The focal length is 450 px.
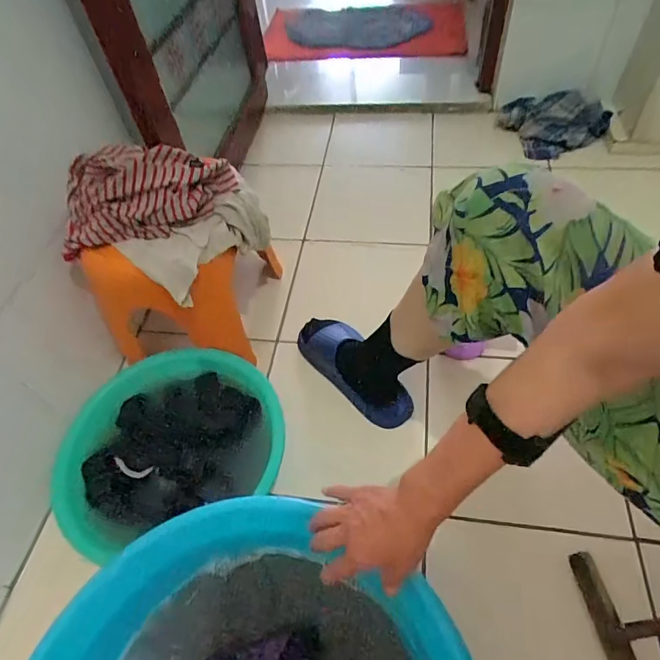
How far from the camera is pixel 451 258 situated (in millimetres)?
470

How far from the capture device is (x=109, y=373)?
79.4 centimetres

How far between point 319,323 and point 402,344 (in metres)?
0.27

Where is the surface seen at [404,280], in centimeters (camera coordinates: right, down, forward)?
(18.1, -11.9, 108.9)

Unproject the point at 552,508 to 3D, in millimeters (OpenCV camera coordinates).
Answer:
(328, 263, 657)

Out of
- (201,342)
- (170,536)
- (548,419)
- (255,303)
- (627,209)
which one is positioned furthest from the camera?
(627,209)

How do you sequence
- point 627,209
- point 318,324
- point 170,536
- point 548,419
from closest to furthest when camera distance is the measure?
point 548,419, point 170,536, point 318,324, point 627,209

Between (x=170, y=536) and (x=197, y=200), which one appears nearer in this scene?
(x=170, y=536)

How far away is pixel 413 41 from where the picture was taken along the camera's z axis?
48.54 inches

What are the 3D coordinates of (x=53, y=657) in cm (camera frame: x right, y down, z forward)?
(-31.1, 36.8, 50.6)

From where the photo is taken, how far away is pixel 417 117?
121.7cm

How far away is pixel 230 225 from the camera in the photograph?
0.70m

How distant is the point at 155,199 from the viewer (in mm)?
673

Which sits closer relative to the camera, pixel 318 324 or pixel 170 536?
pixel 170 536

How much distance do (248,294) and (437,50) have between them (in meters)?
0.96

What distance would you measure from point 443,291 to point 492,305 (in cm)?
6.5

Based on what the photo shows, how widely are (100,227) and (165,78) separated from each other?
0.58 m

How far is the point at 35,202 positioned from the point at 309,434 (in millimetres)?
693

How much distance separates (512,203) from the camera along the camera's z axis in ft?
1.35

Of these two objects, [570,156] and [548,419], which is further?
[570,156]

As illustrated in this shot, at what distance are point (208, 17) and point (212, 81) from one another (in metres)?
0.14

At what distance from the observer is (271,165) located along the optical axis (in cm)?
124.0

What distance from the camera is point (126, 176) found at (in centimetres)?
65.5
